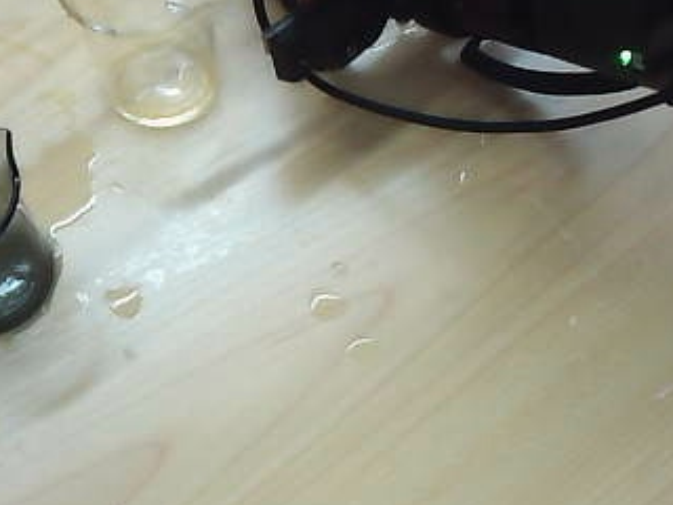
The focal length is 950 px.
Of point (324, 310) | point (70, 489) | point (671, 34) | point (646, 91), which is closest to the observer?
point (671, 34)

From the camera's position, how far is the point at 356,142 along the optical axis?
39.7 cm

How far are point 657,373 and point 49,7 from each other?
0.298 meters

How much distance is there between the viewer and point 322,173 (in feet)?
1.277

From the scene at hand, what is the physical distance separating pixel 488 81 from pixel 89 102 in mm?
169

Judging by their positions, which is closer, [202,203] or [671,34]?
[671,34]

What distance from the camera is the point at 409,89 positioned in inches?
16.18

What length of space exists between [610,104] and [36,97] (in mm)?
239

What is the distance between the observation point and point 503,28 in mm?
347

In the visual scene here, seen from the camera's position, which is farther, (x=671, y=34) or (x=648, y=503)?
(x=648, y=503)

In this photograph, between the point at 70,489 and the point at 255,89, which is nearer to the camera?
the point at 70,489

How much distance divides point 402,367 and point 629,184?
12.1 centimetres

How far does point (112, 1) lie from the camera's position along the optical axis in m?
0.430

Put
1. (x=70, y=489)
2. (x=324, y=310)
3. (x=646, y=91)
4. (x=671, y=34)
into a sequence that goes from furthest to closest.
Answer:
(x=646, y=91) → (x=324, y=310) → (x=70, y=489) → (x=671, y=34)

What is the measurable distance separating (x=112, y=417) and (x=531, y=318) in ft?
0.521

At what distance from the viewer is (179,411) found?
1.113 ft

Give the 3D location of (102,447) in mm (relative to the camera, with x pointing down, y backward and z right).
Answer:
(69, -332, -84)

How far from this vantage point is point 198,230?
376 mm

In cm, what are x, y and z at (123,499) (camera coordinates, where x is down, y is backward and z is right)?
(8.6, -32.3, -7.4)

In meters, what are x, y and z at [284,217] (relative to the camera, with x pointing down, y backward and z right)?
(-0.014, -0.379, -0.020)

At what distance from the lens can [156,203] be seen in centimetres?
38.1

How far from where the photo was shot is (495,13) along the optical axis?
34.4 cm

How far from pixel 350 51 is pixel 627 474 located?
183 mm
